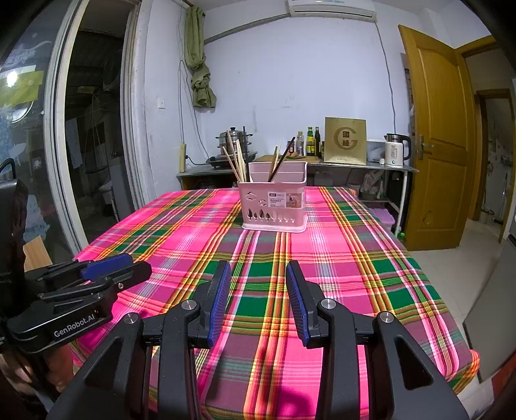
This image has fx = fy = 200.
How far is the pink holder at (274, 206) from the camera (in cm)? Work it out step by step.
True size: about 14.0 cm
Edge pixels: (240, 197), (305, 196)
Size in the image = sqrt((305 - 240)^2 + (197 - 196)^2) = 65 px
Distance from the camera = focal length * true size / size in the image = 200 * 14.0 / 65 = 43.1 cm
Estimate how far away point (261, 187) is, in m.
0.409
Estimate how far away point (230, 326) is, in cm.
21.2
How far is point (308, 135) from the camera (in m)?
1.553
